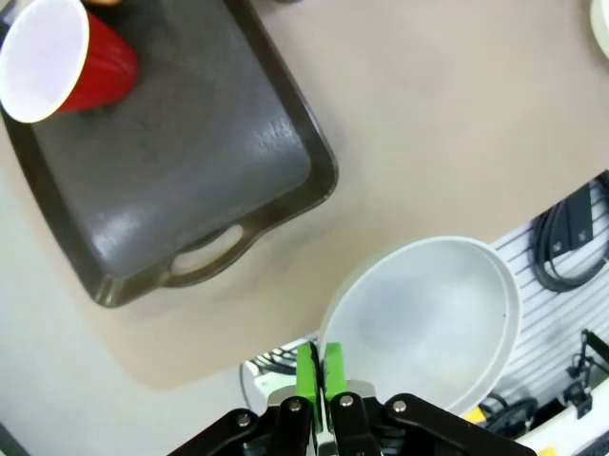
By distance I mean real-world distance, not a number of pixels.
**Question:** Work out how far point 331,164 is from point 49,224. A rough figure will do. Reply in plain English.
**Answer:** It's about 294 mm.

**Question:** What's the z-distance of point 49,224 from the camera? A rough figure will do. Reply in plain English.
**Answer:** Around 293 mm.

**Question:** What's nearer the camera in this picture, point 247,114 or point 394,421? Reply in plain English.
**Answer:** That's point 394,421.

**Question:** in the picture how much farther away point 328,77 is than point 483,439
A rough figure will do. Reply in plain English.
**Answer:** Looks like 207 mm.

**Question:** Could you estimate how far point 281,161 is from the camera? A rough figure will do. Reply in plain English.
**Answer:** It's 297 mm away.

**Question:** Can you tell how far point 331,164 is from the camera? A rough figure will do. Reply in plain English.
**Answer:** Close to 274 mm.

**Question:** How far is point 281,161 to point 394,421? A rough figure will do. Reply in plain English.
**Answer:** approx 245 mm

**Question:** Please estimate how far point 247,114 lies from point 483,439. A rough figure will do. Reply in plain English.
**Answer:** Roughly 283 mm in a straight line.

